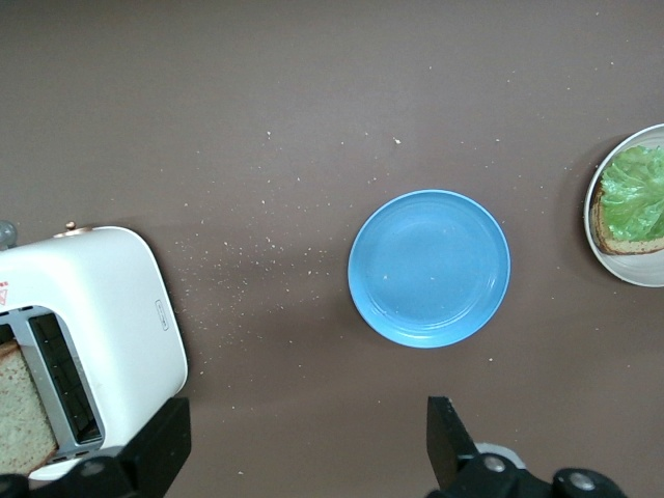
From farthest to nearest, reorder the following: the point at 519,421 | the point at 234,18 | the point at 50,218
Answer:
the point at 519,421
the point at 50,218
the point at 234,18

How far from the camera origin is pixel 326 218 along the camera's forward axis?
50.0 cm

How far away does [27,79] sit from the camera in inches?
18.26

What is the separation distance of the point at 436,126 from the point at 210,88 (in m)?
0.27

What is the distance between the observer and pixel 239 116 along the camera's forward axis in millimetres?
476

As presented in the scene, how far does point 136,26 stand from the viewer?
45.6cm

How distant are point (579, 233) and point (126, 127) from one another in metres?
0.58

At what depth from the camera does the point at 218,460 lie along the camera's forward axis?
0.56 meters

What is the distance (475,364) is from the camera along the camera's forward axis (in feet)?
1.77

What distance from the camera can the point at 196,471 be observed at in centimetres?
55.8

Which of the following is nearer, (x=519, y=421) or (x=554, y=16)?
(x=554, y=16)

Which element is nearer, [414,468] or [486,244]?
[486,244]

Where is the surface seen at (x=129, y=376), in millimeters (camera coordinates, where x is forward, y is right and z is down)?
(383, -198, 118)

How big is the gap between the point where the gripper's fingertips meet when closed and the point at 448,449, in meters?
0.06

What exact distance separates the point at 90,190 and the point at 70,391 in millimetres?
239

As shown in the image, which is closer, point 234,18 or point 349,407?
point 234,18

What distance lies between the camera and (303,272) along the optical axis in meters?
0.51

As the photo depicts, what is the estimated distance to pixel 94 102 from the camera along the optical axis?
18.49 inches

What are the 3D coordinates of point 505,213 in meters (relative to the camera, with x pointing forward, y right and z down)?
(0.504, 0.214, -0.051)

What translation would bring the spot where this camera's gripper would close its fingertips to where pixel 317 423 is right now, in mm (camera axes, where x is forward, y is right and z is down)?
(385, -14, 171)

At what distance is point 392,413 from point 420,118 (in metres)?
0.39

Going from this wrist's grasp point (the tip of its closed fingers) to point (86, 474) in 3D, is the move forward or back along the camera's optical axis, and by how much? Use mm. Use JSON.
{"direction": "back", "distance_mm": 64}

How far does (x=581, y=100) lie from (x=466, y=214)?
19.5 centimetres

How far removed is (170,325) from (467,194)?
0.40 metres

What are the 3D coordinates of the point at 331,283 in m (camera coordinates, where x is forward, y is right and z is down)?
(0.515, -0.005, 0.039)

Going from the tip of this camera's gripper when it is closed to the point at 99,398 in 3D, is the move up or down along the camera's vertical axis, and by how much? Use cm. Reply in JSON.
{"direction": "down", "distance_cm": 7.0}

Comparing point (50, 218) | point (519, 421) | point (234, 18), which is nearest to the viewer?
point (234, 18)
